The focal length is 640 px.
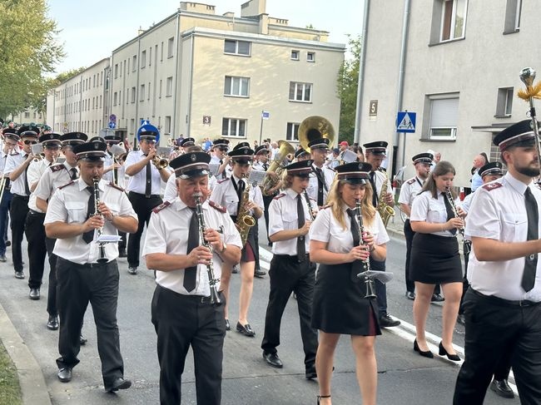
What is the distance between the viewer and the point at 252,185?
786 centimetres

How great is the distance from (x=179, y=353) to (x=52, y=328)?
3256mm

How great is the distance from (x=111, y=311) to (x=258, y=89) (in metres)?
40.8

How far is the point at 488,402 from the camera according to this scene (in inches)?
219

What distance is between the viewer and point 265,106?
45312 millimetres

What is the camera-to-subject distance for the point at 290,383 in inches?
229

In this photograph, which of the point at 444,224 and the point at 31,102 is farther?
the point at 31,102

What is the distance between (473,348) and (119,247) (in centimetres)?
807

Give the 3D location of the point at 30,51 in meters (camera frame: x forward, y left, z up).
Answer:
(34.75, 13.08, 8.25)

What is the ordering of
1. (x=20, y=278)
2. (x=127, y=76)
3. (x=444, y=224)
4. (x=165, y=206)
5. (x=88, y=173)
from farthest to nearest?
(x=127, y=76) → (x=20, y=278) → (x=444, y=224) → (x=88, y=173) → (x=165, y=206)

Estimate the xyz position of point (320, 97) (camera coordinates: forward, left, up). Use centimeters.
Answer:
(4688, -370, 771)

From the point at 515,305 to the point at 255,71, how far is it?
42.3 metres

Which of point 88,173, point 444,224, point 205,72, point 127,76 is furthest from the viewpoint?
point 127,76

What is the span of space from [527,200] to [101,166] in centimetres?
349

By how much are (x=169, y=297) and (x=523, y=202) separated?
8.10ft

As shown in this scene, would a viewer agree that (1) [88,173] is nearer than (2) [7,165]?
Yes

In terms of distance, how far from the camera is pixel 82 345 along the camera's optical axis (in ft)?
21.8

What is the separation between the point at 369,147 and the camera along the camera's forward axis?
8141 mm

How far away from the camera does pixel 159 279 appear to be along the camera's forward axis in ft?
14.8

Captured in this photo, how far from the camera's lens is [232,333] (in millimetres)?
7309

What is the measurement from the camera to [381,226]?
17.1 feet

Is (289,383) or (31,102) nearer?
(289,383)

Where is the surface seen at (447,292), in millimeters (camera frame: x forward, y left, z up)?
(6672, -1850, -940)
